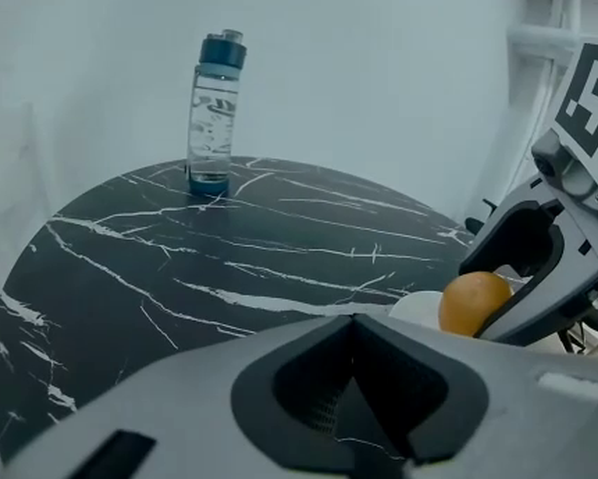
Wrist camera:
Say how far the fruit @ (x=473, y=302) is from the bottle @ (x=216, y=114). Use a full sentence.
Measured in 3D, the distance from the fruit @ (x=473, y=302) to the bottle @ (x=216, y=114) is 39.8 cm.
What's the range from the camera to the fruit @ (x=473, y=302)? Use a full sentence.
Looking through the camera, the fruit @ (x=473, y=302) is about 12.4 cm away.
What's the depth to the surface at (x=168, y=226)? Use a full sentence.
Along the camera's viewing axis, the surface at (x=168, y=226) is 26.4 cm out.
